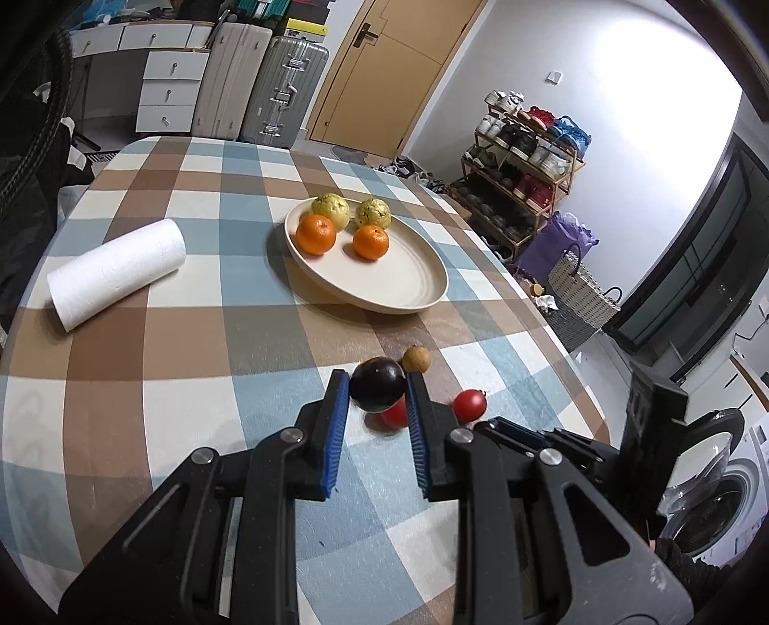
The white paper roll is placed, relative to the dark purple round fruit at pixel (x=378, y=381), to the left in this shot.
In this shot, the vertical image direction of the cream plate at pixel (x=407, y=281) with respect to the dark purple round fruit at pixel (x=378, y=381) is up.
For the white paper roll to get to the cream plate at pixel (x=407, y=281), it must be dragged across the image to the right.
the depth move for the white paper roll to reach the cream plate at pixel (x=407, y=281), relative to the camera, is farther
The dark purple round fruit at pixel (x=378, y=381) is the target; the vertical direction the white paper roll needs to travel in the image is down.
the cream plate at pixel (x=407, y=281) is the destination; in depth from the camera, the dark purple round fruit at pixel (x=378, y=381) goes farther
